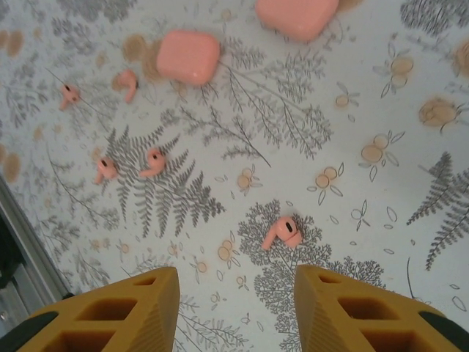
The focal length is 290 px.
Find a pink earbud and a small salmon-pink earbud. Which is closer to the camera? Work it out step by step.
Pink earbud: at (157, 160), depth ≈ 25.8 cm
Small salmon-pink earbud: at (106, 168), depth ≈ 28.8 cm
Compare the depths: 25.8 < 28.8
Answer: pink earbud
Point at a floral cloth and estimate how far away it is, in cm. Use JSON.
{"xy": [338, 132], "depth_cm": 20.3}
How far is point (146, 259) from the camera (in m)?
0.267
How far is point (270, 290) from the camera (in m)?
0.214
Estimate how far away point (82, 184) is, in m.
0.318
